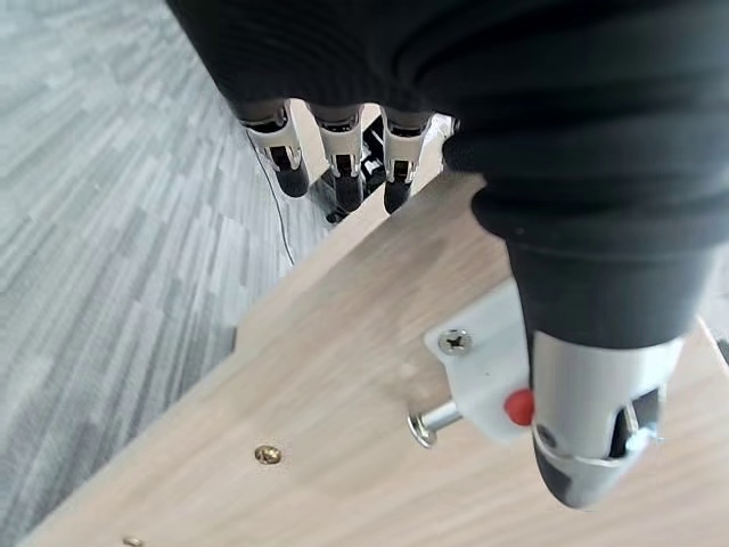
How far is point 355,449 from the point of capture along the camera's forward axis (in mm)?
128

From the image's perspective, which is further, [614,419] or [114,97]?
[114,97]

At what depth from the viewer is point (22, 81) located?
3.305 feet

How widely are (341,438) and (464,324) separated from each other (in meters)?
0.062

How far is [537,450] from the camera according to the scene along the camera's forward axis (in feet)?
0.307

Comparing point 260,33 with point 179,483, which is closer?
point 260,33

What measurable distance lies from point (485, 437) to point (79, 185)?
122.9cm

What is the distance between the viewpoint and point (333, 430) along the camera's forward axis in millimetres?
122

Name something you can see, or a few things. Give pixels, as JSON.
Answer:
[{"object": "white catch", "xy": [485, 375]}]

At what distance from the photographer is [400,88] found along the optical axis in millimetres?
69

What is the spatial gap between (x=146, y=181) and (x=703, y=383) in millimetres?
1396

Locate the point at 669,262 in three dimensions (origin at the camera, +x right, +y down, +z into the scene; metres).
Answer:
(0.046, -0.005, 0.055)

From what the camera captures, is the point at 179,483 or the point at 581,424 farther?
the point at 179,483

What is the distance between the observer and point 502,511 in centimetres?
15.5

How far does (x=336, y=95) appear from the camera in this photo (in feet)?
0.257

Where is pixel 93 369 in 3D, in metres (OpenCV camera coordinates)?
(-0.573, 0.158, 0.735)

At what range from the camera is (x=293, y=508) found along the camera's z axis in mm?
144

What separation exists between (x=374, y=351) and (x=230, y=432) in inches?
2.27
